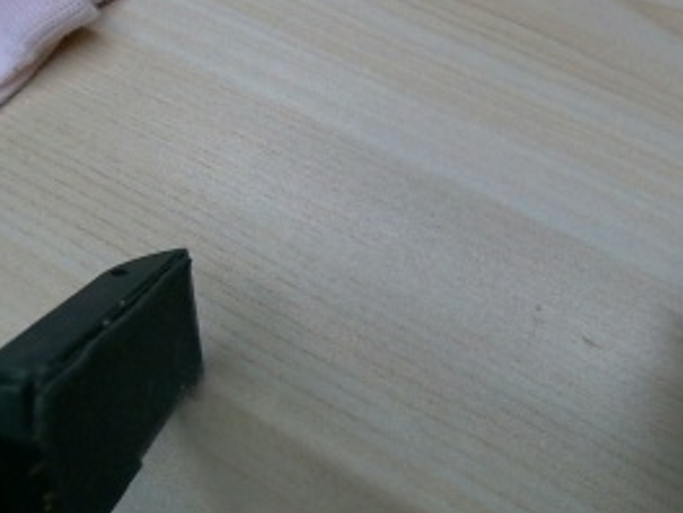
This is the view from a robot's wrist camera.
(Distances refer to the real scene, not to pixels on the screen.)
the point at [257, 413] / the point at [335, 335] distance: 1.8cm
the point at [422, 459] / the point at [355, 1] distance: 10.8cm
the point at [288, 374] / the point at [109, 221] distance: 4.9cm
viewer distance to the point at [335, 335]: 10.3cm
